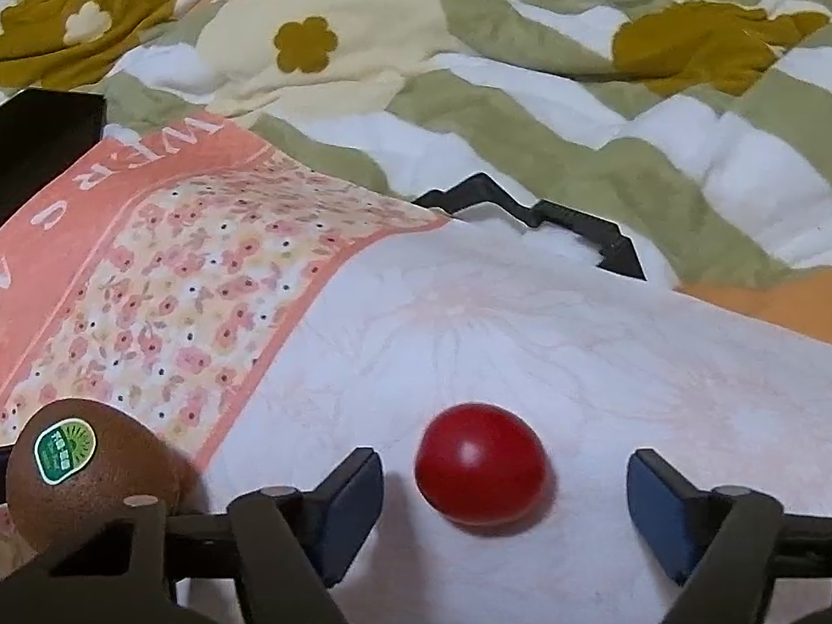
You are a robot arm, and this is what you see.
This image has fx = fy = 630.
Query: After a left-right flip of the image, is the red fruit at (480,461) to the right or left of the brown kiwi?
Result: left
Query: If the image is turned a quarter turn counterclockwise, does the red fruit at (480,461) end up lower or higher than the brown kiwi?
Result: higher
